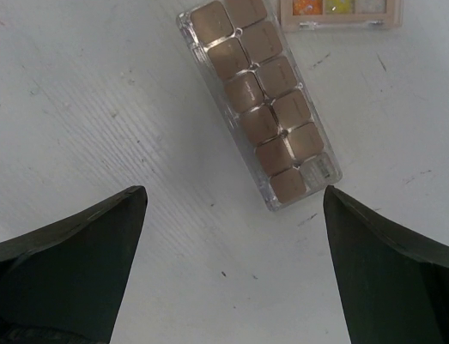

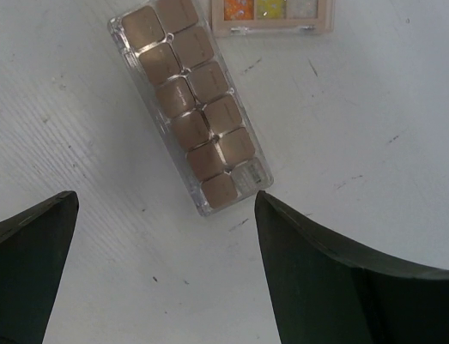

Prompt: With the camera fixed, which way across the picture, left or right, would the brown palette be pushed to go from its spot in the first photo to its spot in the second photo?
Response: Left

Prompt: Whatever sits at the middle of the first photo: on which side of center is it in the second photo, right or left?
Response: Left

